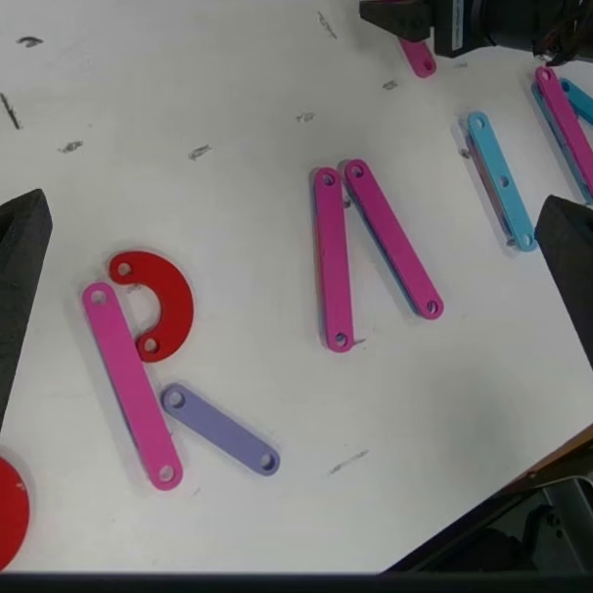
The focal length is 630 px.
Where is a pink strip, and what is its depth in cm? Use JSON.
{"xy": [126, 369], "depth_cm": 37.8}
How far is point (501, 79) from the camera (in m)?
0.541
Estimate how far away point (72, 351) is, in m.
0.381
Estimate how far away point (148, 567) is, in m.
0.371
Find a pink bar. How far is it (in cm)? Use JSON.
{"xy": [326, 185], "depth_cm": 45.5}
